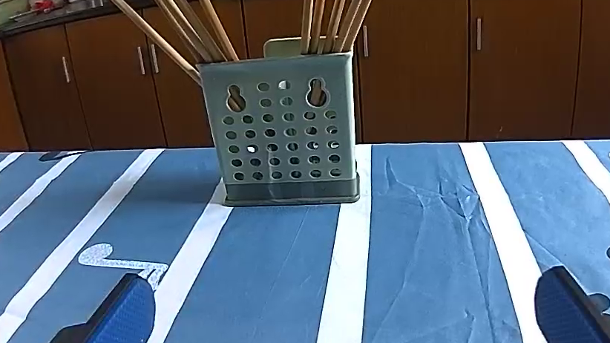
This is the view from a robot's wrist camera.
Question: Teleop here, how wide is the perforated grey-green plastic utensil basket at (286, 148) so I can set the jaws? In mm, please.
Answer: It measures about 126 mm.

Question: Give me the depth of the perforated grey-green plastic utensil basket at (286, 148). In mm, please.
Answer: Looks like 402 mm.

